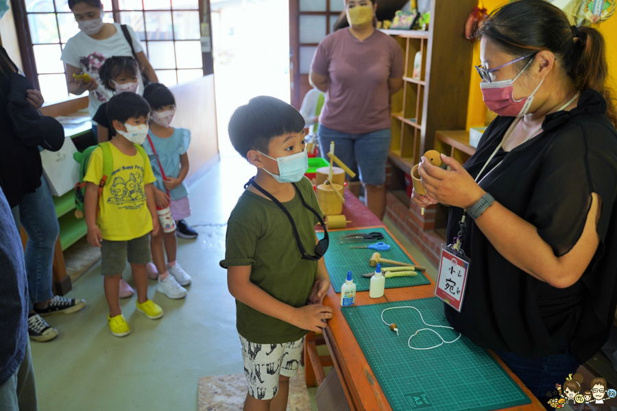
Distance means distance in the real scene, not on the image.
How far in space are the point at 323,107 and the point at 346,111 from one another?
235mm

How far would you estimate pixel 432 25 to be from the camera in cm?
300

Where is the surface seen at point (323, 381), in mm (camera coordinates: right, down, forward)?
(56, 641, 1600)

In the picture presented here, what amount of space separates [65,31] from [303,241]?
5.62 meters

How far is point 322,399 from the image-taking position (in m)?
1.57

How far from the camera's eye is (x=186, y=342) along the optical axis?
2287mm

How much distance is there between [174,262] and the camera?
287 cm

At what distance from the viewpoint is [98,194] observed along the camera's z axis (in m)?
2.12

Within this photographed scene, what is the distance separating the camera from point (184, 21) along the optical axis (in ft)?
17.6

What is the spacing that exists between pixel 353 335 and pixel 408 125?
2.93m

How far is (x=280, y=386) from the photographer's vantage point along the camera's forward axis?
4.83 ft

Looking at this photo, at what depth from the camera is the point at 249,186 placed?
50.7 inches

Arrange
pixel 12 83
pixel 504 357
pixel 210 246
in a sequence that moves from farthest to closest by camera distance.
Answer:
pixel 210 246, pixel 12 83, pixel 504 357

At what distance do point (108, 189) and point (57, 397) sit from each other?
95 cm

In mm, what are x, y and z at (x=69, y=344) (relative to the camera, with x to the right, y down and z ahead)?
(-1231, 715, 2262)

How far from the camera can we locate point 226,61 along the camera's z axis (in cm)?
1315

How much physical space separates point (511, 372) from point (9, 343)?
115cm

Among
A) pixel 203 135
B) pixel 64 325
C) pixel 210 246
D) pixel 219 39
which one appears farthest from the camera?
pixel 219 39

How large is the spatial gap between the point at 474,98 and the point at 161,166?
2.24 m

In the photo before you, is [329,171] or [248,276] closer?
[248,276]

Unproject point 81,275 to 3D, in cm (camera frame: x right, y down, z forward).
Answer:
(-152, 47, 294)

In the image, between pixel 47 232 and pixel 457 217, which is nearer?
pixel 457 217

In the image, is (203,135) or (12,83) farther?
(203,135)
